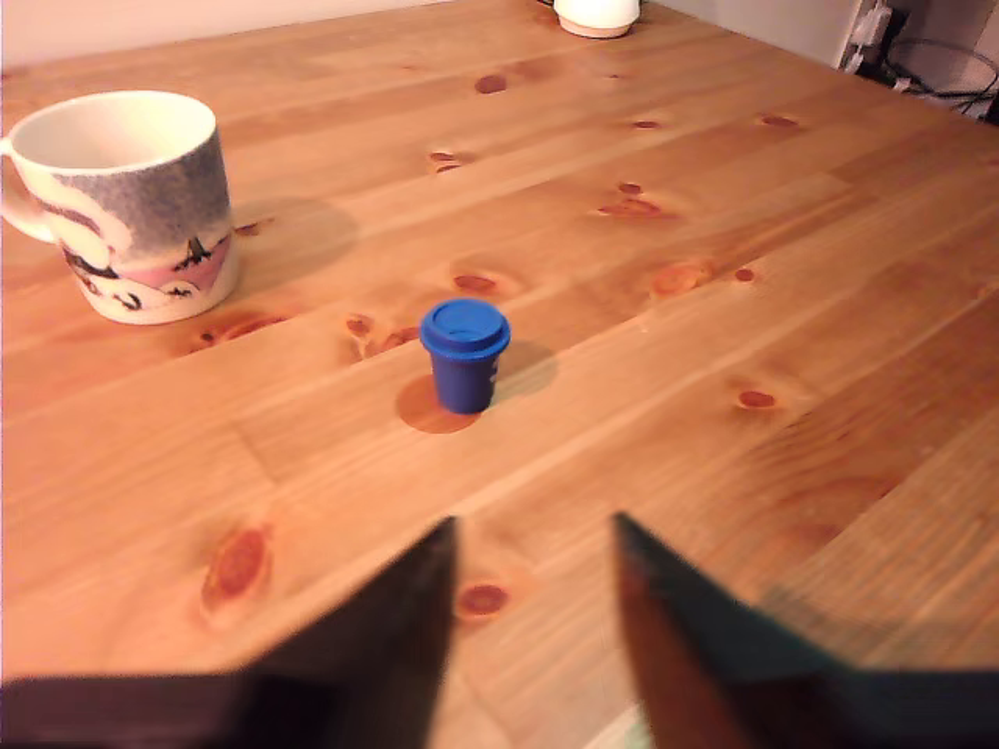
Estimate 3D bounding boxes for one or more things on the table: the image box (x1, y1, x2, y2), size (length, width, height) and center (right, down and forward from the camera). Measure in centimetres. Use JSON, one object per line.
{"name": "small blue cup", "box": [420, 298, 510, 414], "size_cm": [3.3, 2.9, 4.3], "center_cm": [-1.4, -0.3, 29.3]}

